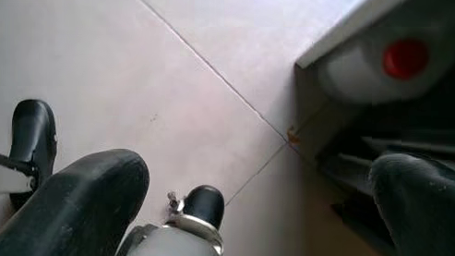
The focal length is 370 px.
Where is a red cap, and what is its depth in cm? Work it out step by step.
Pixel: (391, 61)
Endpoints: (383, 59), (428, 59)
Size in the image = 428 - 383 = 45 px
Physical size ~ 4.5 cm
Depth = focal length * physical size / size in the image = 370 * 4.5 / 45 = 37.0 cm
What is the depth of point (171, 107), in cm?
65.8
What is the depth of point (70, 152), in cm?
66.8
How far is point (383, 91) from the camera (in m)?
0.462
